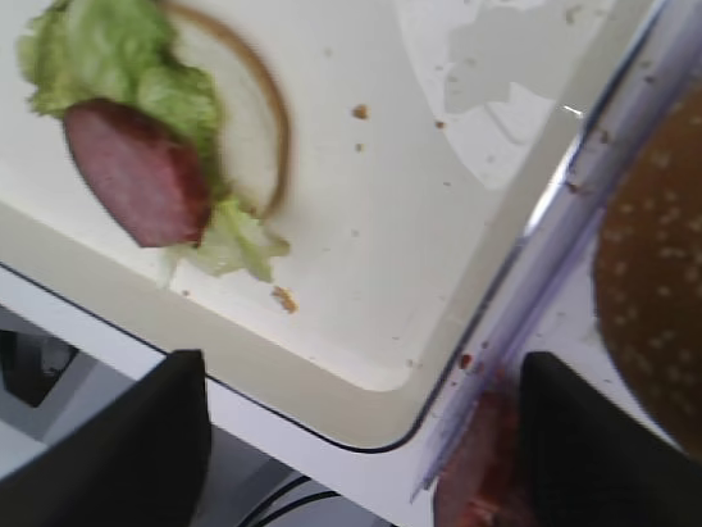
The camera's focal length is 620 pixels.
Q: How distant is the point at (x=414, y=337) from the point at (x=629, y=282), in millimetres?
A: 126 millimetres
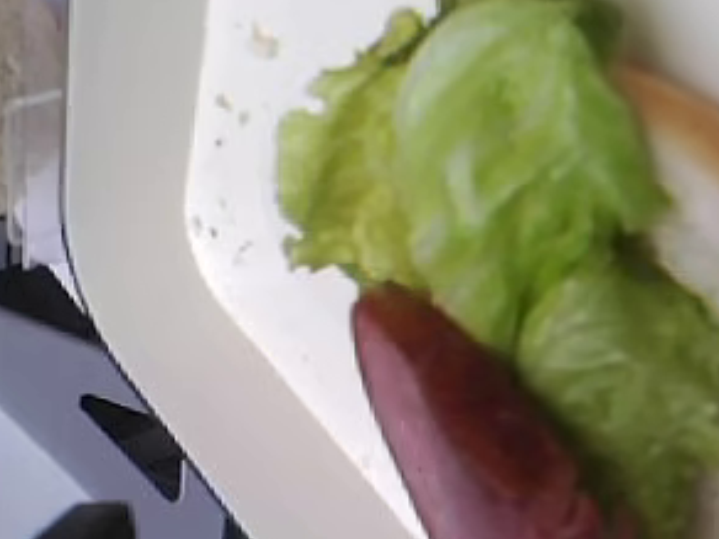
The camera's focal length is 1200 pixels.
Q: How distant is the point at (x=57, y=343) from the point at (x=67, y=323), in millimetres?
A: 9 millimetres
